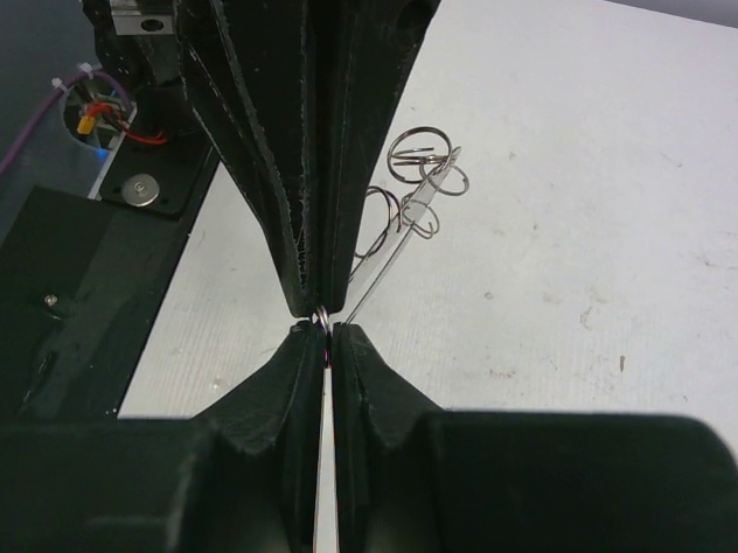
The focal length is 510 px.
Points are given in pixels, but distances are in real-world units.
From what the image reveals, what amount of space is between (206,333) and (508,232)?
0.253 metres

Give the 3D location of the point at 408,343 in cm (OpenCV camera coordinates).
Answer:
(2.8, 5.0, 37.9)

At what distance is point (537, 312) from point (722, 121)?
283mm

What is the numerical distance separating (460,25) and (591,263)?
271 millimetres

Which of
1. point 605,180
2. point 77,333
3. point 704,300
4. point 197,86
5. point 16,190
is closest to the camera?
point 197,86

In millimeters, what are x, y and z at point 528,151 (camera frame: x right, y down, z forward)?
(141, -111, 458)

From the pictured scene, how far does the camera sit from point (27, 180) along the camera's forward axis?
0.392m

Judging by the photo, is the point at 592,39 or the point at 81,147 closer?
the point at 81,147

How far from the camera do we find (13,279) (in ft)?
1.177

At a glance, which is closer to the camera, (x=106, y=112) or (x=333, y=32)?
(x=333, y=32)

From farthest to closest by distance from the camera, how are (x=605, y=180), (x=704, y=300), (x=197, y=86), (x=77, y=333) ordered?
(x=605, y=180) > (x=704, y=300) > (x=77, y=333) > (x=197, y=86)

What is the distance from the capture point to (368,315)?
38.4 cm

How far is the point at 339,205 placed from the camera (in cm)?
12.3

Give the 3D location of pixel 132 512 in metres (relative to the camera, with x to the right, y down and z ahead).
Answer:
(-0.014, 0.014, 0.030)

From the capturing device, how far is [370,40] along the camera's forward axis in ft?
0.336

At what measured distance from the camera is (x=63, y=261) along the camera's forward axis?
1.209 feet

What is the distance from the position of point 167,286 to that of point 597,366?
1.077 ft

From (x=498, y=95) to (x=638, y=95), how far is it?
0.452ft

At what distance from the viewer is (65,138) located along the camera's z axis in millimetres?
411

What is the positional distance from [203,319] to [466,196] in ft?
0.774

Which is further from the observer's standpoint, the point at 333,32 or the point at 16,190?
the point at 16,190

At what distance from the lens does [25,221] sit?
0.377m

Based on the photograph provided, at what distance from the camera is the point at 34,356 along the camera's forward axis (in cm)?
34.1
